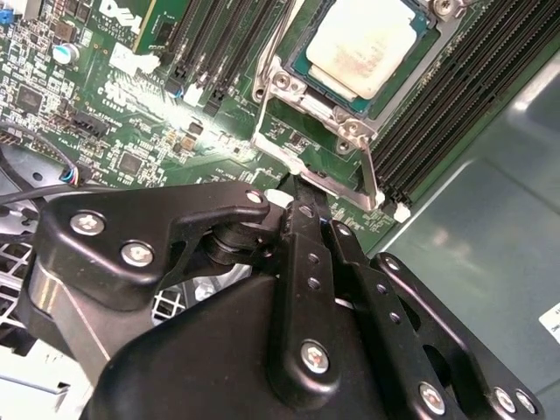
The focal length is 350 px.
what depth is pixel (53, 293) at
2.7 inches
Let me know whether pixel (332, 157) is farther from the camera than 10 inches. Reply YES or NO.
NO
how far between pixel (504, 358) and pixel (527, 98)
5.4 inches
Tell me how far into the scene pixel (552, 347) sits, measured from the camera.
4.8 inches
